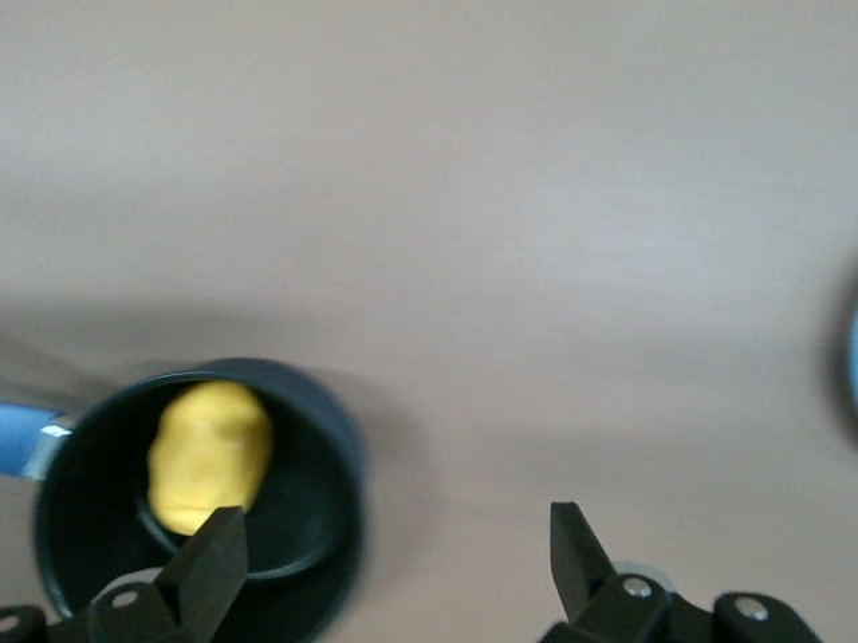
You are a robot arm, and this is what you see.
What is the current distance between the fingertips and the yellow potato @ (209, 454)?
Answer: About 16.7 centimeters
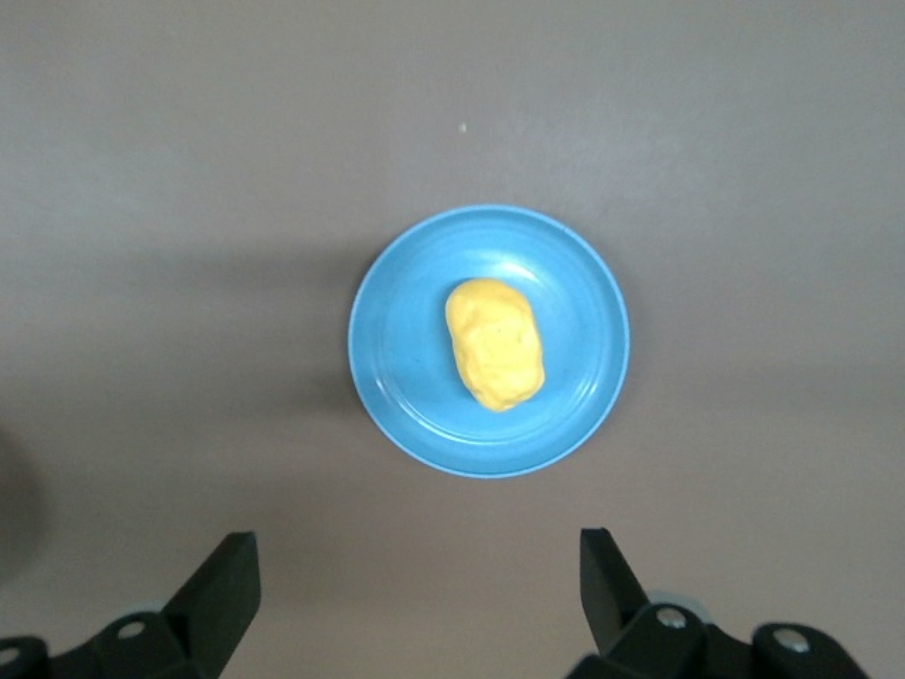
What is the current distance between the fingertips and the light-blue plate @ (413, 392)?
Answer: About 24.5 centimeters
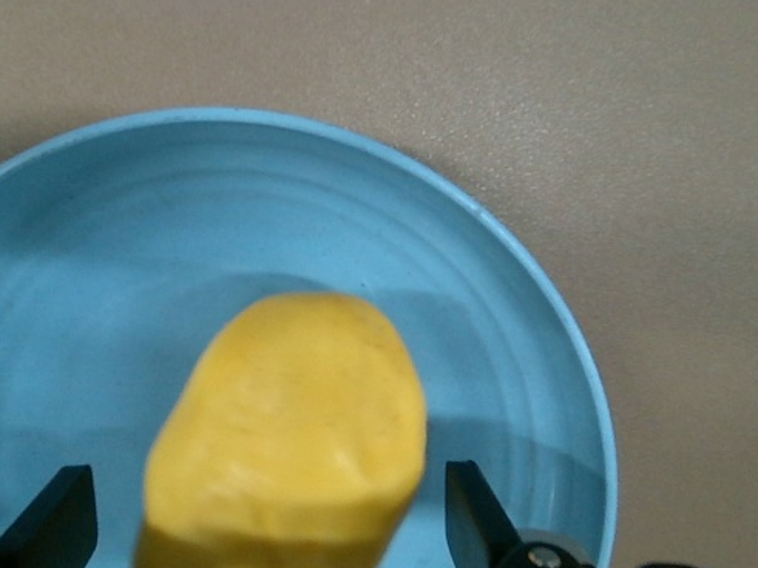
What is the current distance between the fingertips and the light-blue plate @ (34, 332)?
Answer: About 7.6 centimeters
